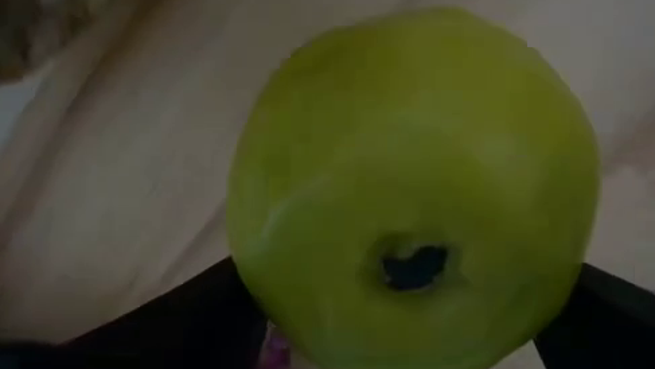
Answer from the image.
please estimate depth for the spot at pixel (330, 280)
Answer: Roughly 7.5 cm from the viewpoint.
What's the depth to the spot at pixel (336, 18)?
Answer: Depth: 18.3 cm.
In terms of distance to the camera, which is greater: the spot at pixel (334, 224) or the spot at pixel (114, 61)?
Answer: That would be the spot at pixel (114, 61).
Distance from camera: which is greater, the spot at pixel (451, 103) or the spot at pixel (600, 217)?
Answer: The spot at pixel (600, 217) is deeper.
